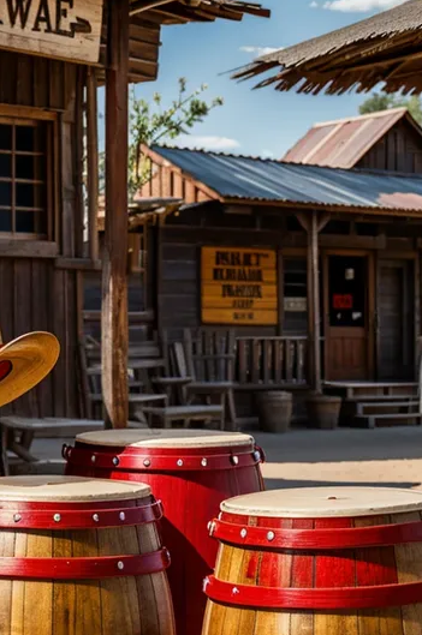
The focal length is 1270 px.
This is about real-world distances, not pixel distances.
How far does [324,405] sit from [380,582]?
52.8ft

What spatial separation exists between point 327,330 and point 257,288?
1.96 meters

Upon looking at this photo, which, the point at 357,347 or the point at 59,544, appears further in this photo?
the point at 357,347

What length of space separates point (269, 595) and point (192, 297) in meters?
16.0

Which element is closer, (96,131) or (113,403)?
(113,403)

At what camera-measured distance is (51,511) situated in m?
2.94

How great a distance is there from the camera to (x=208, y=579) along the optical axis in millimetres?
3010

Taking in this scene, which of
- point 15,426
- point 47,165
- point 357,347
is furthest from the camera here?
point 357,347

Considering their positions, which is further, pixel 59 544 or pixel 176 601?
pixel 176 601

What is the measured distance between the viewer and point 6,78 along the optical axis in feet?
36.3

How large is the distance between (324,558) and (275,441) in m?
14.0

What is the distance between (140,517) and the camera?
10.1 feet

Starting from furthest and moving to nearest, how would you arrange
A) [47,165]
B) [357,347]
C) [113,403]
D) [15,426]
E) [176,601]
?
[357,347] > [47,165] > [15,426] > [113,403] > [176,601]

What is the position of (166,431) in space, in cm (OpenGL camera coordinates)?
(-14, -37, -406)

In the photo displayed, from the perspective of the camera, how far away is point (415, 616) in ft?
9.15

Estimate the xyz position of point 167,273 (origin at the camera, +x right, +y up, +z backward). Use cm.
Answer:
(-63, 64, -1848)

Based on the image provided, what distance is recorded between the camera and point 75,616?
2.89 m

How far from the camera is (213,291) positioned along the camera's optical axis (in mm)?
18921

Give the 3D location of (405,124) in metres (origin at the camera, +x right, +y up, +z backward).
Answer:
(3.67, 3.65, -24.02)

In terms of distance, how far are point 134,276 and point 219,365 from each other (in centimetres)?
176

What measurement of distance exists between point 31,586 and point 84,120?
9429 mm

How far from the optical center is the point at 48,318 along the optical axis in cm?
1152

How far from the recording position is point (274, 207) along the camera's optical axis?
18.4 metres
